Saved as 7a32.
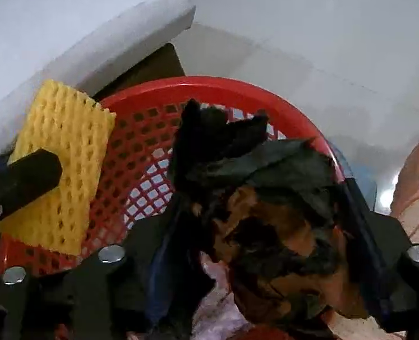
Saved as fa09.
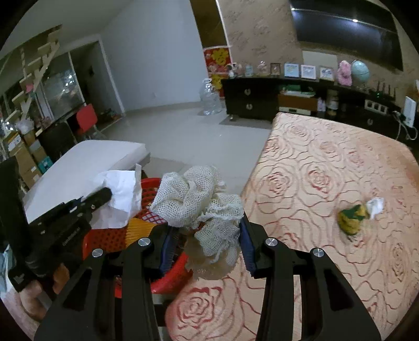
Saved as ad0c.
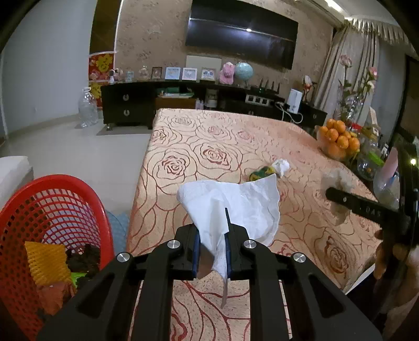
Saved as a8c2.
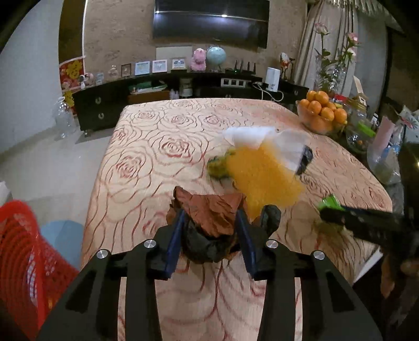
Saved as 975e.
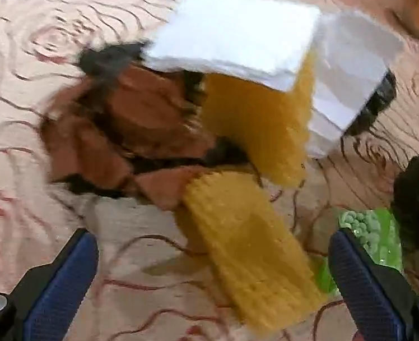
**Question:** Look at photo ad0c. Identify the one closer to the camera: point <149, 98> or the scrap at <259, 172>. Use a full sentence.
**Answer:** From the camera's viewpoint, the closer of point <149, 98> and the scrap at <259, 172> is the scrap at <259, 172>.

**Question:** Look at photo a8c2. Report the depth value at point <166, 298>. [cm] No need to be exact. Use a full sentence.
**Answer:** The range from the camera to point <166, 298> is 11 cm.

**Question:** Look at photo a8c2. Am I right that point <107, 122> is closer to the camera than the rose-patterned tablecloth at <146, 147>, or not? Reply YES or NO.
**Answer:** NO.

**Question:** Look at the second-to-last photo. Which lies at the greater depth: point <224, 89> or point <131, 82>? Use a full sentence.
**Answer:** Checking point <224, 89> against point <131, 82>, the farther from the camera turns out to be point <224, 89>.

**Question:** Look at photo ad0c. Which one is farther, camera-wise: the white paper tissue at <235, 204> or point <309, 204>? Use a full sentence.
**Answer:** Comparing how far the white paper tissue at <235, 204> and point <309, 204> are from the camera, the farther is point <309, 204>.

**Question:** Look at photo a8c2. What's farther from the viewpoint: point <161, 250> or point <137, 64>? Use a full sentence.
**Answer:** Depth comparison of point <161, 250> and point <137, 64>: the farther is point <137, 64>.

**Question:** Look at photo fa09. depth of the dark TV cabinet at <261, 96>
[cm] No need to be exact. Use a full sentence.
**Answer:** The range from the camera to the dark TV cabinet at <261, 96> is 122 cm.

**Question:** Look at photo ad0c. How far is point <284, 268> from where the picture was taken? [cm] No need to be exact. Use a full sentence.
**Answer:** The photo places point <284, 268> at a depth of 6 cm.

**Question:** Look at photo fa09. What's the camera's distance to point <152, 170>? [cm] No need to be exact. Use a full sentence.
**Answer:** Point <152, 170> appears at a camera distance of 119 cm.

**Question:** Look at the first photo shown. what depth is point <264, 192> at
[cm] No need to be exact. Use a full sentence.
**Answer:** The range from the camera to point <264, 192> is 10 cm.

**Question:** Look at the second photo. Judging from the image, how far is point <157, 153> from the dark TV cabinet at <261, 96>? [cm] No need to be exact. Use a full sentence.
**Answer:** The 3D distance between point <157, 153> and the dark TV cabinet at <261, 96> comes to 104 cm.

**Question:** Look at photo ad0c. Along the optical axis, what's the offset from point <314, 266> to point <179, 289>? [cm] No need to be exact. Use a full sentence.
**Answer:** Subtracting the depth of point <314, 266> from that of point <179, 289> gives 8 cm.

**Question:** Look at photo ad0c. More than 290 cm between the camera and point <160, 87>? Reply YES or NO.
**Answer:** NO.

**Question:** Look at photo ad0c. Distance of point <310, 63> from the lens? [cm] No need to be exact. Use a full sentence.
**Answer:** The z-distance from the camera to point <310, 63> is 143 cm.

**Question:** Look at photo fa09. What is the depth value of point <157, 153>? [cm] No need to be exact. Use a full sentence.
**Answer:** The range from the camera to point <157, 153> is 138 cm.

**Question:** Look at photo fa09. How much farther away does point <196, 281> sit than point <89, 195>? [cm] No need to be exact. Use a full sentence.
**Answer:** Along the optical axis, point <196, 281> lies beyond point <89, 195> by 3 cm.

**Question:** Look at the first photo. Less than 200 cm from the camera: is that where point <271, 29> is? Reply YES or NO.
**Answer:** YES.

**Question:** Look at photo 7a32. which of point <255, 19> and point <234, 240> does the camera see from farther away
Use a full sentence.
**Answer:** Ranking point <255, 19> and point <234, 240> by depth, the farther comes out as point <255, 19>.

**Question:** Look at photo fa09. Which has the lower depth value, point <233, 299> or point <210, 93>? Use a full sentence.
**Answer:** Of point <233, 299> and point <210, 93>, the shallower in depth is point <233, 299>.

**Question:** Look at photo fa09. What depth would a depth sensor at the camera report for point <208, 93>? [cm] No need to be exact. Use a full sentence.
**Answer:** Point <208, 93> appears at a camera distance of 168 cm.

